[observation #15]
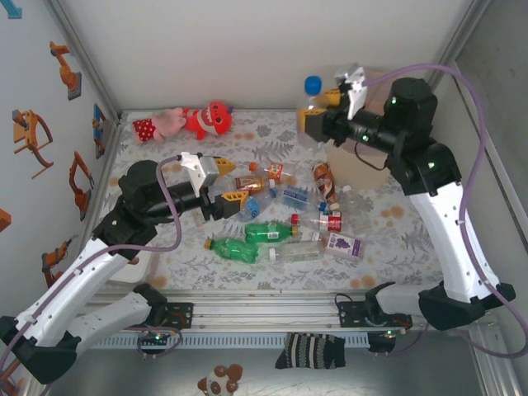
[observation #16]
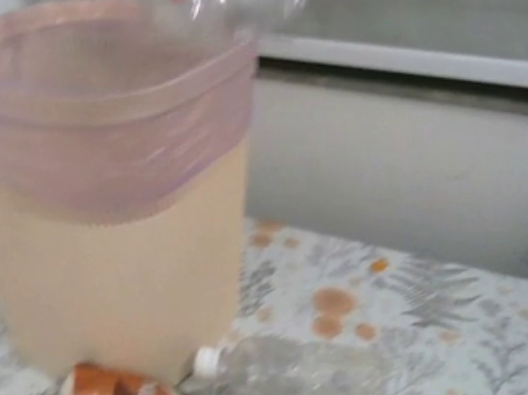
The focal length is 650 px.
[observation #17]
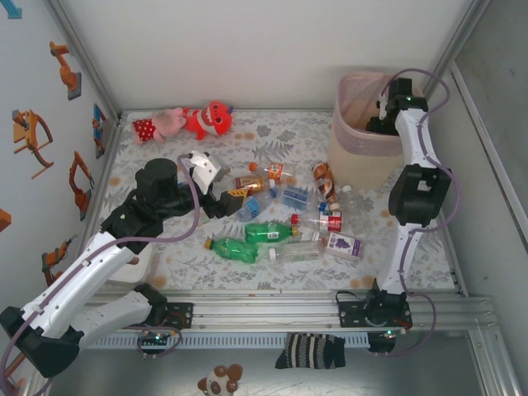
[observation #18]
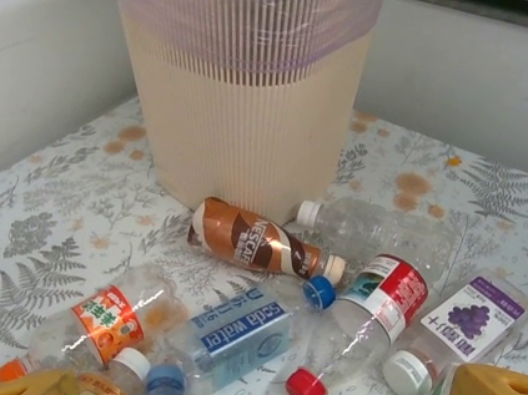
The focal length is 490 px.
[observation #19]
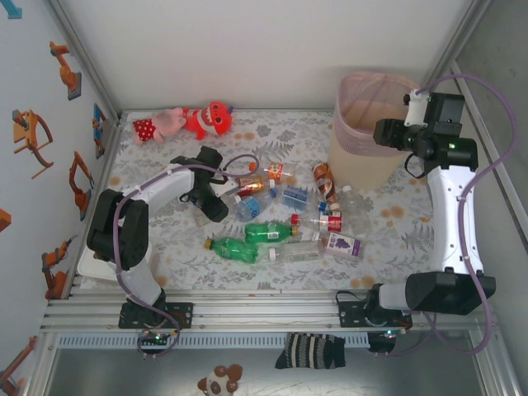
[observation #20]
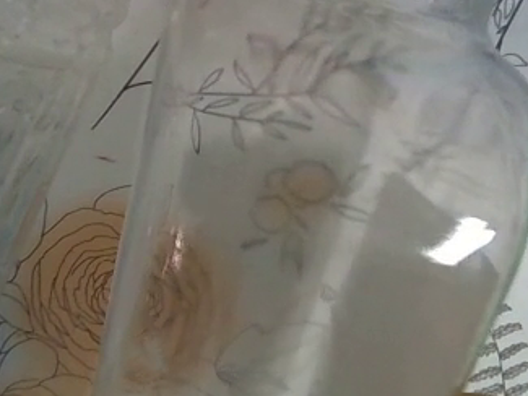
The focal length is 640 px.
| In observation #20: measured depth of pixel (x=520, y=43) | 0.120 m |
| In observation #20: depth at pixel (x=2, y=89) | 0.118 m |
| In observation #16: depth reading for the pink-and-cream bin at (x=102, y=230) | 0.474 m |
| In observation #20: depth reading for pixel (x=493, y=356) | 0.141 m |
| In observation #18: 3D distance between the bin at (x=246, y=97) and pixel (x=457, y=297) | 0.271 m |
